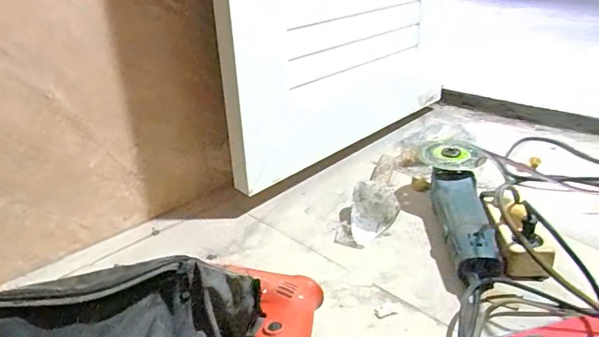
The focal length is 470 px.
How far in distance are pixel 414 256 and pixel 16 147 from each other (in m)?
0.543

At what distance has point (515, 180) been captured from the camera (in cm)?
79.9

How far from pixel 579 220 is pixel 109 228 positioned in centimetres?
70.9

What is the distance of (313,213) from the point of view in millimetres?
759

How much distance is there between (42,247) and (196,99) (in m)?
0.301

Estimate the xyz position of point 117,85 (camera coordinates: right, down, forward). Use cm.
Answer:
(-24.8, -11.3, 64.0)

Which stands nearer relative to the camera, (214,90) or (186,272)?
(186,272)

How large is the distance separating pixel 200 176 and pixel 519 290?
19.14 inches

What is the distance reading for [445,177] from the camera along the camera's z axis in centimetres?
73.3

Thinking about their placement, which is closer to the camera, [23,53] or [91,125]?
[23,53]

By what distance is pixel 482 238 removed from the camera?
0.592m

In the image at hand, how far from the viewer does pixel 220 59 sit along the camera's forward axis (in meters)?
0.670

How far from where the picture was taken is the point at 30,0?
53.9 cm

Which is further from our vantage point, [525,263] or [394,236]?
[394,236]

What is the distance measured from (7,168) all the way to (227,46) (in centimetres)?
32.6

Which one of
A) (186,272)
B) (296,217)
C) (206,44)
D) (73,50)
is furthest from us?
(296,217)

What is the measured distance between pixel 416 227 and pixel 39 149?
0.538 meters

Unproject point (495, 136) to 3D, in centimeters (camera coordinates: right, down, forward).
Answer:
(45.0, -7.4, 107.7)

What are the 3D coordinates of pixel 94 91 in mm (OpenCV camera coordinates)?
(-268, -101, 615)

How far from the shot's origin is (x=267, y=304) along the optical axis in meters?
0.499

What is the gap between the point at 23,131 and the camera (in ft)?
1.941

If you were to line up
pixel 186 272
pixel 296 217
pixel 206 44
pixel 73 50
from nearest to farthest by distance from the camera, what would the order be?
pixel 186 272 → pixel 73 50 → pixel 206 44 → pixel 296 217

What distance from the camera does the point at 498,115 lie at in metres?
1.091
